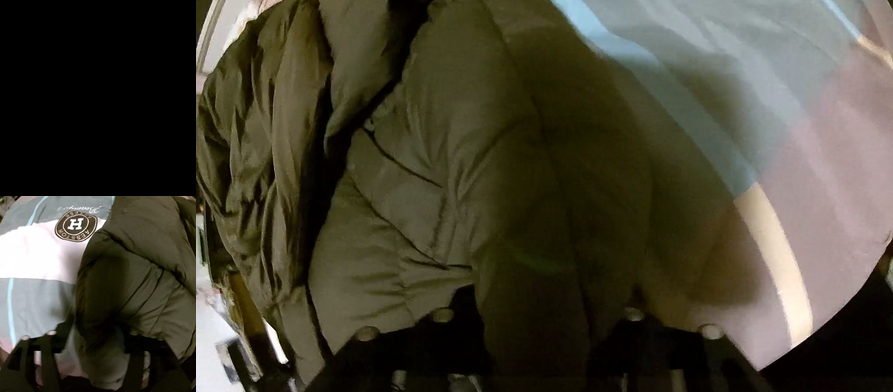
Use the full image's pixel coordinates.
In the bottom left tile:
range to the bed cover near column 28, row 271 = 12.9 cm
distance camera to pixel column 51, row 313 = 13.6 cm
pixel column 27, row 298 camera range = 13.0 cm
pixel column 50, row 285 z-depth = 13.7 cm
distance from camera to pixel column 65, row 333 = 7.6 cm
